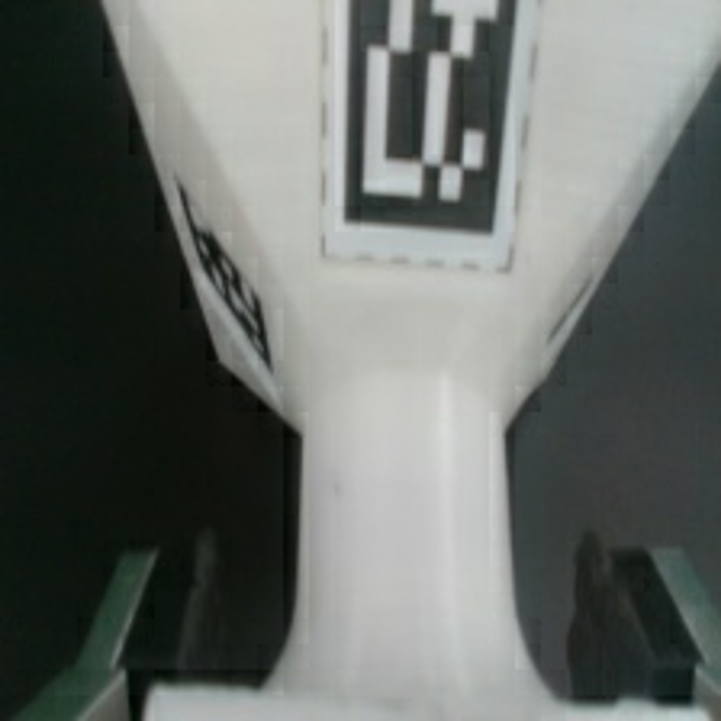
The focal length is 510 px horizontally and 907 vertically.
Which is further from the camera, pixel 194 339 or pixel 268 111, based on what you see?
pixel 194 339

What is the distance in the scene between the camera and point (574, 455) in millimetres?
130

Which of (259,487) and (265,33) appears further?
(259,487)

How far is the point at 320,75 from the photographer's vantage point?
6.6 centimetres

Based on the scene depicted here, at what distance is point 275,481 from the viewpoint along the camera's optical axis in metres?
0.125

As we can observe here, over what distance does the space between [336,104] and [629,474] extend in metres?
0.100

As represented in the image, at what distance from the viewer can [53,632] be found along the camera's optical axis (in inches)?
4.25

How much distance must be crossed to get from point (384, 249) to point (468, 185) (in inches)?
0.52

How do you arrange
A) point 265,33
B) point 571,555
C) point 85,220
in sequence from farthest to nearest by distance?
point 85,220, point 571,555, point 265,33

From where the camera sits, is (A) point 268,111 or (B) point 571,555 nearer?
(A) point 268,111

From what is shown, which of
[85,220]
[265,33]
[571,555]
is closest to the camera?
[265,33]

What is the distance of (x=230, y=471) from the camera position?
12.5 centimetres

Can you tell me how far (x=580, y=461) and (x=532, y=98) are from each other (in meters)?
0.076

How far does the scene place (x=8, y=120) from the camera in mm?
165

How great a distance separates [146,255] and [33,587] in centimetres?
6.0

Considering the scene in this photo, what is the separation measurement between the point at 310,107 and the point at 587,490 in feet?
0.307

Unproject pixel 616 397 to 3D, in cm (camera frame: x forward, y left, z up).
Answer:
(13.8, -6.8, -0.7)

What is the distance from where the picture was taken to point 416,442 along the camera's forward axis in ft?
0.273

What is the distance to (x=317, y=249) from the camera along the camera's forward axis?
2.97 inches

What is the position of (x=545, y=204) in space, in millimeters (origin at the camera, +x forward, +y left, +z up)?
(75, -27, 13)

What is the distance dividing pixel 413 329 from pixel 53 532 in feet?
0.292

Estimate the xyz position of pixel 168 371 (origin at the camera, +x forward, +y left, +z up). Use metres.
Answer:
(0.135, 0.052, -0.003)

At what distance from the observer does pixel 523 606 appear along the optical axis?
0.116m
